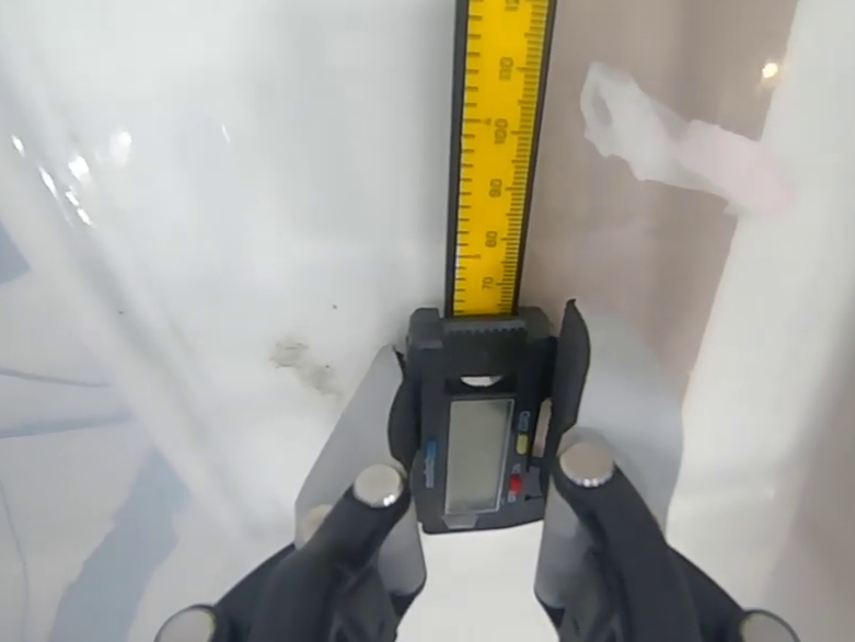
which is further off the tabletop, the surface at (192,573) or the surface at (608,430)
surface at (608,430)
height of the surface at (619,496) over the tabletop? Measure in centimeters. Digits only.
5
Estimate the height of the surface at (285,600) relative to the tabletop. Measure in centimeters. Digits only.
6
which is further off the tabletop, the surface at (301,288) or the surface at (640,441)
surface at (640,441)
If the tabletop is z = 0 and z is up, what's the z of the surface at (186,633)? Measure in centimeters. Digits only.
7
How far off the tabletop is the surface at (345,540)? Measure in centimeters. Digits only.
5
